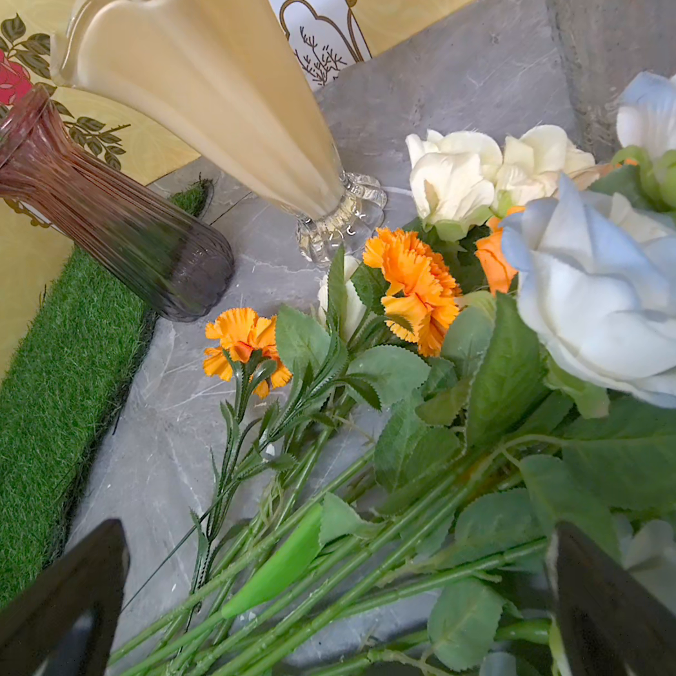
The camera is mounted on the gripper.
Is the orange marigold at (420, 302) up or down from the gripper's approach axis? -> down
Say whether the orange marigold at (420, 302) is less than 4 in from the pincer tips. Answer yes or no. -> no
